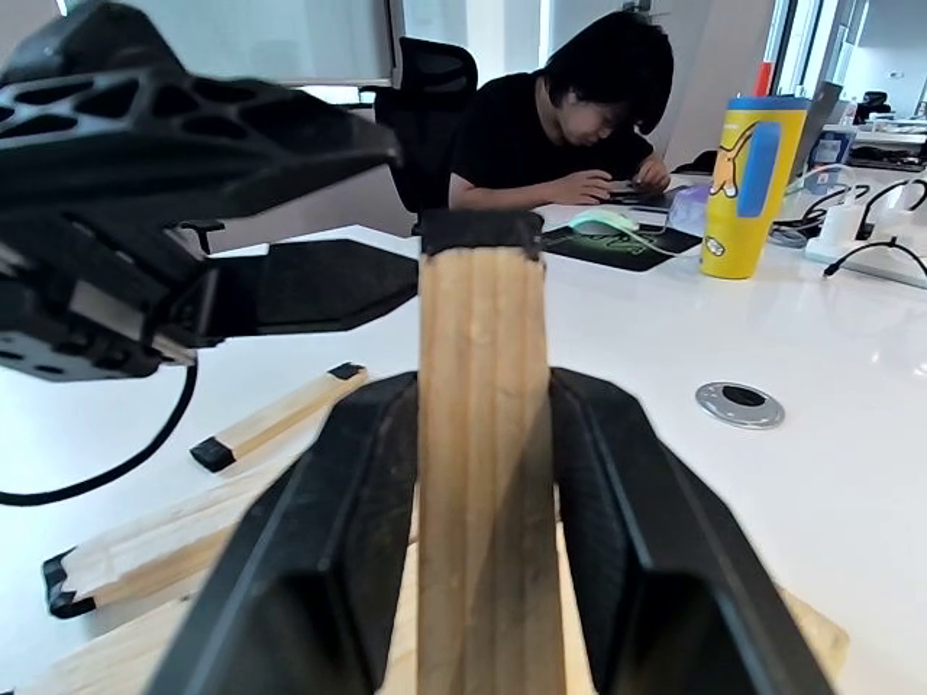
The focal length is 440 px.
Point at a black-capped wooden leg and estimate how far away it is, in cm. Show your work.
Location: (488, 479)
Edges: (419, 453), (551, 453)
Apparent size = 551 - 419 = 132 px
True size ~ 2.6 cm
Depth = focal length * true size / apparent size = 440 * 2.6 / 132 = 8.7 cm
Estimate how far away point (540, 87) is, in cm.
101.7
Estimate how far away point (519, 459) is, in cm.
8.5
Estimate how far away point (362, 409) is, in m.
0.07
